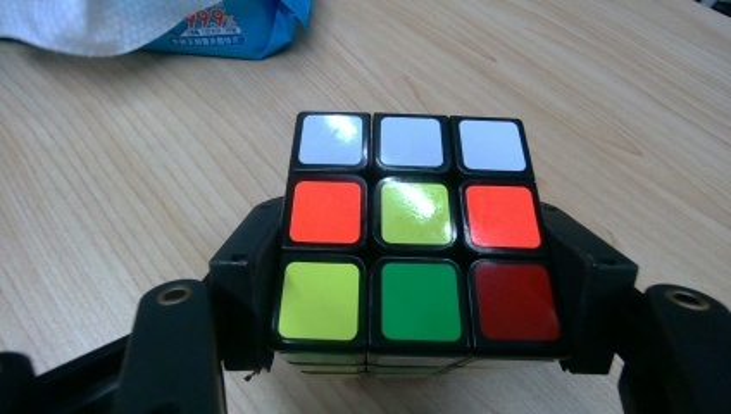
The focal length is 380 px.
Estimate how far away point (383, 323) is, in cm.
6.2
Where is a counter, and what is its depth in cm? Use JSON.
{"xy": [130, 173], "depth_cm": 17.2}
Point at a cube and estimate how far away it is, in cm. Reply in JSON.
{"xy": [412, 232], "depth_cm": 7.0}
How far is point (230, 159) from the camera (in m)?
0.180
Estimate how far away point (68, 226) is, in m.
0.156
